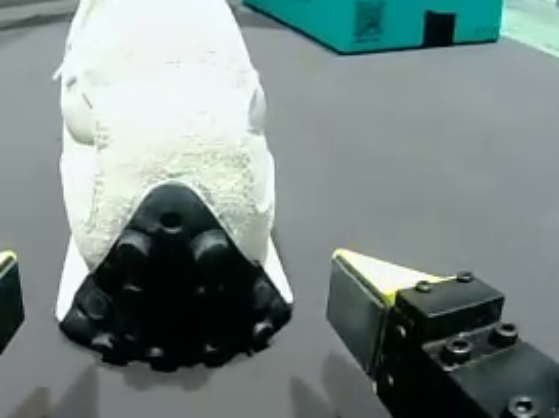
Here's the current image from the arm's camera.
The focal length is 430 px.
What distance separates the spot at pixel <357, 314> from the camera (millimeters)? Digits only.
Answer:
95
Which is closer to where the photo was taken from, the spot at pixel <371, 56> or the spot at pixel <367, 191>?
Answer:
spot at pixel <367, 191>
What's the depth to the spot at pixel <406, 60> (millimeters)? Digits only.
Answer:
463
